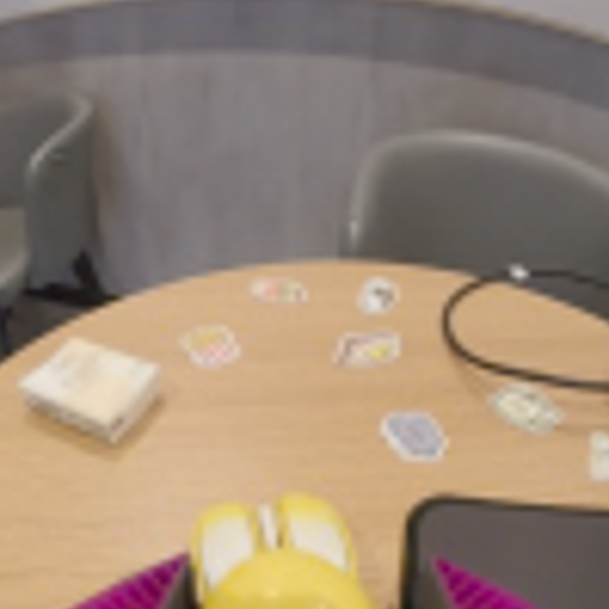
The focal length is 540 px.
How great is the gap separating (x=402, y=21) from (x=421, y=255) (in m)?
0.56

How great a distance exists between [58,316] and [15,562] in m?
1.73

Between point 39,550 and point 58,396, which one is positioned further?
point 58,396

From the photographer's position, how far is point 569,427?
0.901 ft

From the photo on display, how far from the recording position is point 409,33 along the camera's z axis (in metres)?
1.08

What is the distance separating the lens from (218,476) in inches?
9.38

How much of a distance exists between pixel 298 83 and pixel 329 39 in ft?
0.43

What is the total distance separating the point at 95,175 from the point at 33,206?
1.448ft

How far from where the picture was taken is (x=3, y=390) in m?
0.28

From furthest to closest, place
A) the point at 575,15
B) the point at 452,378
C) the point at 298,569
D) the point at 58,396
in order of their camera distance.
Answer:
1. the point at 575,15
2. the point at 452,378
3. the point at 58,396
4. the point at 298,569

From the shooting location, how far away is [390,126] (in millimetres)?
1210

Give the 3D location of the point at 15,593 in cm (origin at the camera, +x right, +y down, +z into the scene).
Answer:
(-12.0, 11.4, 17.3)

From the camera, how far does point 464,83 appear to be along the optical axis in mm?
1105

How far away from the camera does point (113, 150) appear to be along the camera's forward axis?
1.45 metres

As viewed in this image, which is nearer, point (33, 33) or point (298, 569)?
point (298, 569)

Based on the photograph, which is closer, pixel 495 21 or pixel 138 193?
pixel 495 21

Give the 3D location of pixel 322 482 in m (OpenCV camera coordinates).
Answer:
(0.008, 0.081, 0.237)

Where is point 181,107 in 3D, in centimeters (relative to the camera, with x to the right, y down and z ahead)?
(-31.8, -52.3, 132.5)

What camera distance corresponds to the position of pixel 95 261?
66.20 inches

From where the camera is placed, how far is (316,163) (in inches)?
51.66

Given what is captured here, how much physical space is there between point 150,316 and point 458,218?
0.77 meters

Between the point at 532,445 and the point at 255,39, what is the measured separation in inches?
46.80

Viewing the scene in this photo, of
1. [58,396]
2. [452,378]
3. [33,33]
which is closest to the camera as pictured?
[58,396]
